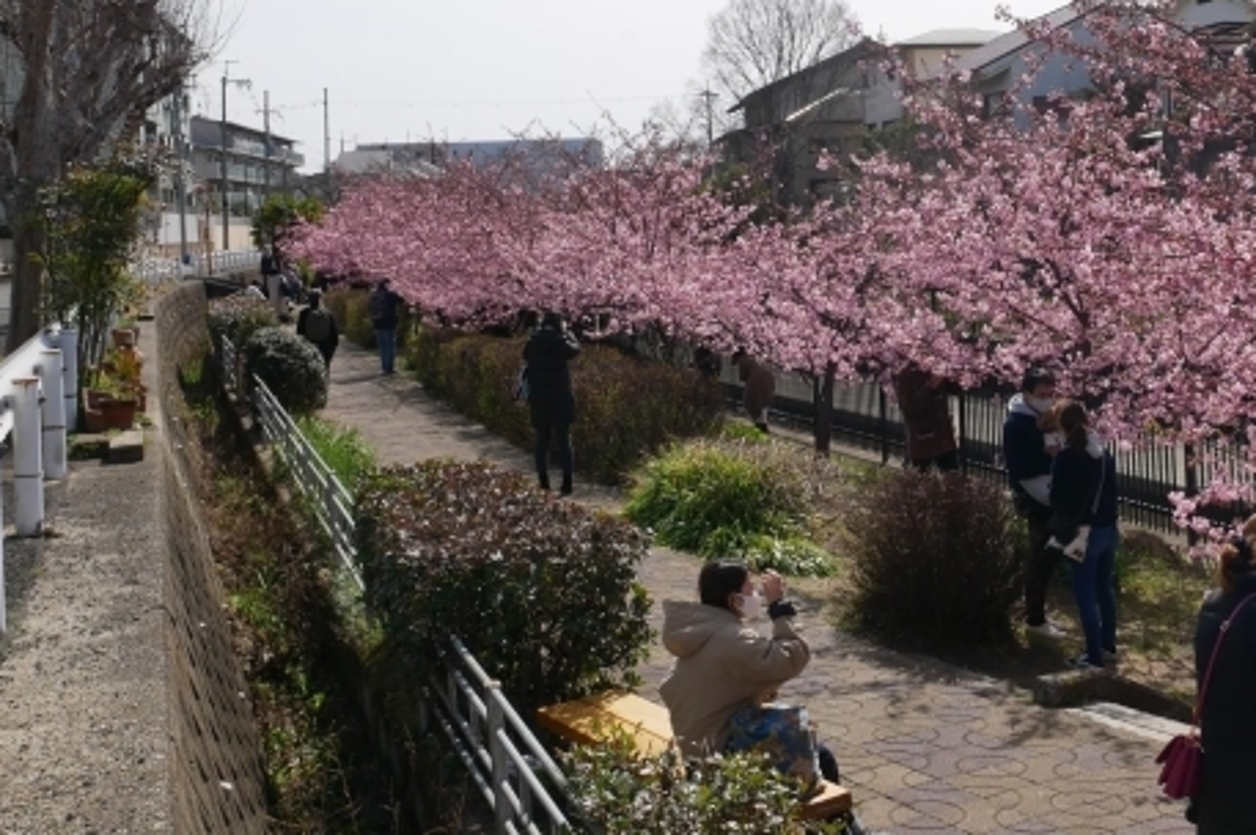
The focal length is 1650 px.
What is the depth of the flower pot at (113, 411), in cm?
1069.5
